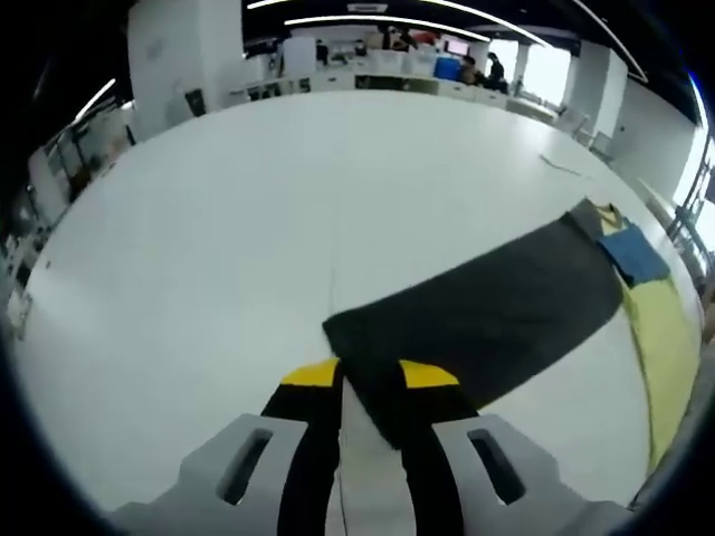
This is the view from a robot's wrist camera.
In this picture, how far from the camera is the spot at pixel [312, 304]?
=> Approx. 0.147 meters.
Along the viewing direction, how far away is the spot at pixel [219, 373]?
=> Approx. 0.111 meters.
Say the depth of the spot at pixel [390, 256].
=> Approx. 0.175 meters.
